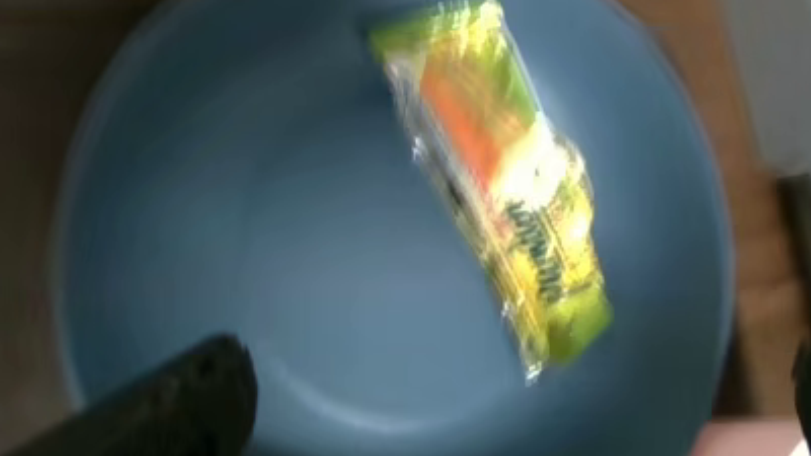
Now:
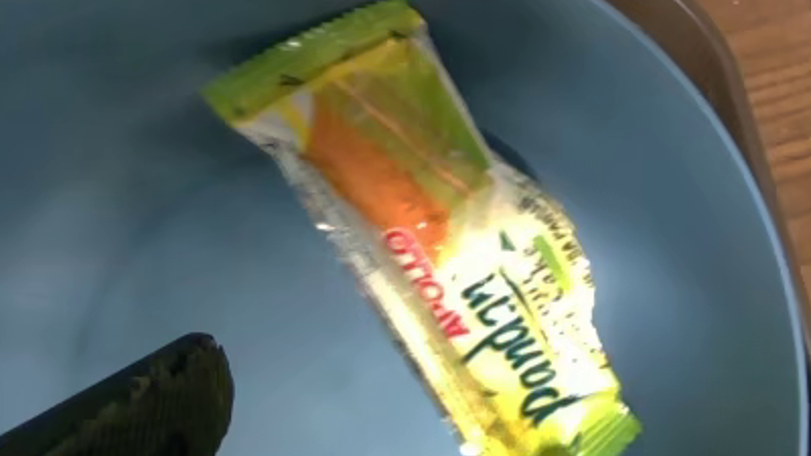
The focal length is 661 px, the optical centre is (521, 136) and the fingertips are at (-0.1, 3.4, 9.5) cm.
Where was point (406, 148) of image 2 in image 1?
[482, 101]
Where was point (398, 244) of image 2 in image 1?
[468, 167]
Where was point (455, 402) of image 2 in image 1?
[497, 282]
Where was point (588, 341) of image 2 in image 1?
[587, 251]
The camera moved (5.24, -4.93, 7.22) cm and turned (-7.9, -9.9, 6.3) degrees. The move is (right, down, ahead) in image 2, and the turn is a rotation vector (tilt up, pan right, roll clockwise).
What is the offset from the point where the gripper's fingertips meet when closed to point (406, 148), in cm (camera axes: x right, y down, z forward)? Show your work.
Same point in image 1: (482, 101)
Lens distortion: small
Without the rotation = (482, 101) rotated by (7.9, 9.9, -6.3) degrees = (588, 6)
Disparity in x = 588 - 406 = 182 px
Pixels from centre = 588 - 521 = 67 px
Depth = (focal length · move right - pixels from centre · move ahead) / disparity = (661 · 5.24 - 67 · 7.22) / 182 = (3463.64 - 483.74) / 182 = 2979.9 / 182 = 16.4 cm
Right of the camera = (x - centre x) · depth / focal length = (406 - 521) · 16.4 / 661 = -2.9 cm
Down from the camera = (y - centre y) · depth / focal length = (148 - 136) · 16.4 / 661 = 0.3 cm
From the fingertips = (right, down, depth) - fingertips = (-2.9, 0.3, 16.4) - (-0.1, 3.4, 9.5) = (-2.8, -3.1, 6.9) cm
Would the fingertips close on that exact spot? no
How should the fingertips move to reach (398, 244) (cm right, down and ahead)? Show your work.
Same point in image 1: (468, 167)
Lens distortion: small
Without the rotation = (468, 167) rotated by (7.9, 9.9, -6.3) degrees = (581, 75)
Disparity in x = 581 - 398 = 183 px
Pixels from centre = 581 - 521 = 60 px
Depth = (focal length · move right - pixels from centre · move ahead) / disparity = (661 · 5.24 - 60 · 7.22) / 183 = (3463.64 - 433.2) / 183 = 3030.44 / 183 = 16.6 cm
Right of the camera = (x - centre x) · depth / focal length = (398 - 521) · 16.6 / 661 = -3.1 cm
Down from the camera = (y - centre y) · depth / focal length = (244 - 136) · 16.6 / 661 = 2.7 cm
From the fingertips = (right, down, depth) - fingertips = (-3.1, 2.7, 16.6) - (-0.1, 3.4, 9.5) = (-3.0, -0.7, 7.1) cm
Would the fingertips close on that exact spot? no
